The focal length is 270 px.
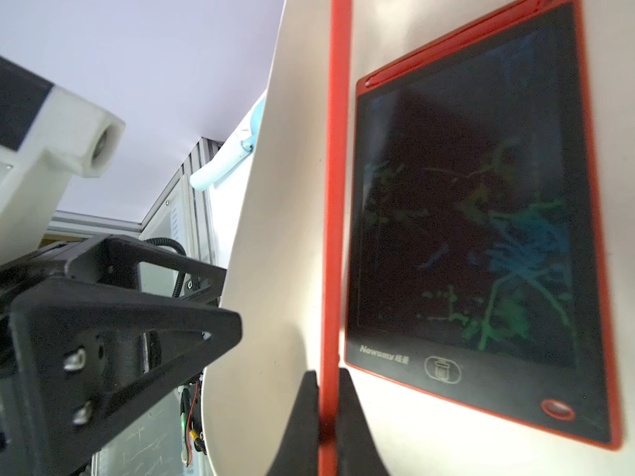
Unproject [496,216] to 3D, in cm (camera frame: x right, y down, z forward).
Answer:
(9.8, -1.1, 14.4)

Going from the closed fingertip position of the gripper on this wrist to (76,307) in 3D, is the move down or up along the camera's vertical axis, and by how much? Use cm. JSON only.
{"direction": "up", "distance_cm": 2.5}

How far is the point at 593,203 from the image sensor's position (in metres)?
0.120

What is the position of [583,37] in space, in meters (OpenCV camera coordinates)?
(0.133, -0.093, 0.128)

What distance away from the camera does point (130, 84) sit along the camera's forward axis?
1.124 feet

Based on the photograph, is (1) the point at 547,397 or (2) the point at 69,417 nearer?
(2) the point at 69,417

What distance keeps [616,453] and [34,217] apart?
27.3 cm

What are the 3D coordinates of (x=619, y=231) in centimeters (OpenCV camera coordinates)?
(13.5, -0.3, 11.6)

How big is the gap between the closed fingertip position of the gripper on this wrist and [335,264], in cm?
5.1

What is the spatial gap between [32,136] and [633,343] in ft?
0.861

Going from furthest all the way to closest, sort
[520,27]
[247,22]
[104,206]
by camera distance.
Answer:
[104,206]
[247,22]
[520,27]

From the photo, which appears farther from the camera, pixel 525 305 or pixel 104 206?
pixel 104 206

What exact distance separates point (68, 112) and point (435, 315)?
0.207 metres

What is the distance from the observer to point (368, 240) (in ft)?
0.653

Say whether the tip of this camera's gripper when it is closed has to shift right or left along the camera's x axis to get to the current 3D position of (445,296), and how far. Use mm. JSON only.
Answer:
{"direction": "right", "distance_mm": 74}

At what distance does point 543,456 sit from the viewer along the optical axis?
0.128 metres

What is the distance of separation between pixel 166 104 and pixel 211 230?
0.178 m

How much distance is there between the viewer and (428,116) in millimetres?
175

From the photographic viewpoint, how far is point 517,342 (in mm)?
135

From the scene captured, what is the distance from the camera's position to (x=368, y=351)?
0.639 ft

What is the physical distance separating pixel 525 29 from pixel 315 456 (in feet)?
0.689

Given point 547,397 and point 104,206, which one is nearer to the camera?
point 547,397

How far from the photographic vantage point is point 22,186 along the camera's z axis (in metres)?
0.110

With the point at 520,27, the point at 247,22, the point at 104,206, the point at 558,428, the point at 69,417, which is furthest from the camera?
the point at 104,206

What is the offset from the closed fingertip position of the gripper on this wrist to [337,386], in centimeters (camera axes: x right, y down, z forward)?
(0.3, -1.1, -2.3)

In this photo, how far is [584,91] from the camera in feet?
0.412

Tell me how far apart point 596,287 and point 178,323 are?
7.42 inches
